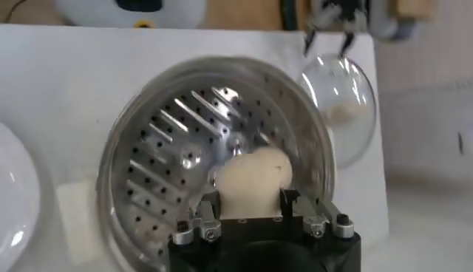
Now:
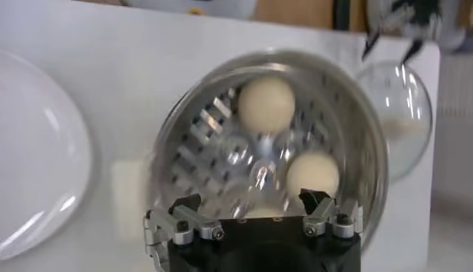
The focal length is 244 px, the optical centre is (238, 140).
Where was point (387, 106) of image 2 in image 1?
[336, 94]
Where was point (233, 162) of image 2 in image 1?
[189, 168]
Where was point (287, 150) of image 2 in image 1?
[240, 148]
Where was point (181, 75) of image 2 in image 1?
[129, 88]
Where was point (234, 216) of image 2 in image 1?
hidden
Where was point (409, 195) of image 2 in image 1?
[365, 175]
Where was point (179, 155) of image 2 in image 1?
[131, 169]
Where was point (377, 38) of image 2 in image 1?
[314, 34]
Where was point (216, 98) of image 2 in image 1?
[161, 110]
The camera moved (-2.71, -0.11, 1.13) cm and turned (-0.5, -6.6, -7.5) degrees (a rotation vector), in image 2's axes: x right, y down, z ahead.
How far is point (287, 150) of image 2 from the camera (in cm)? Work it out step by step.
Match in image 1: (240, 148)
Lens distortion: small
With the camera's turn undone = (240, 148) rotated by (0.5, 6.6, 7.5) degrees = (267, 148)
Disparity in x = 267 - 287 = -20 px
Pixels from centre = 267 - 238 = 29 px
Depth = (focal length · move right - pixels from centre · move ahead) / disparity = (244 · (-2.71) - 29 · 1.13) / (-20) = (-661.24 - 32.77) / (-20) = -694.01 / (-20) = 34.7 cm
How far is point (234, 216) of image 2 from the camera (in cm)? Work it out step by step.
Match in image 1: hidden, so can't triangulate
Depth by eye ≈ 33.3 cm
